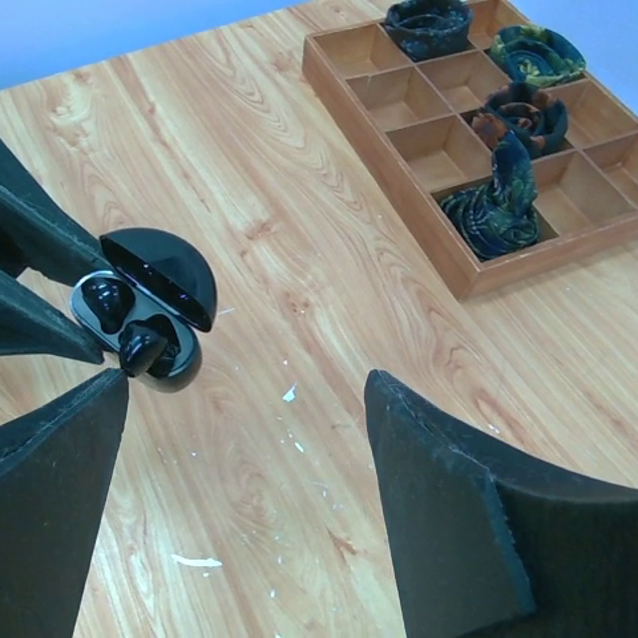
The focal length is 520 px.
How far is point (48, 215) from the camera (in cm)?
17.9
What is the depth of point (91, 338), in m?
0.17
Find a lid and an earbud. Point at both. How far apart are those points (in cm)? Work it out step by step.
Lid: pixel (157, 259), depth ~ 15.5 cm
Earbud: pixel (109, 298), depth ~ 16.0 cm
Offset across the image ~ 1.9 cm
Depth offset = 16.0 - 15.5 = 0.5 cm
Total distance = sqrt(offset across the image**2 + depth offset**2) = sqrt(1.9**2 + 0.5**2) = 2.0 cm
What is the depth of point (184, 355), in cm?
15.8
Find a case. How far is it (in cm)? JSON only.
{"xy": [408, 96], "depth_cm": 57.4}
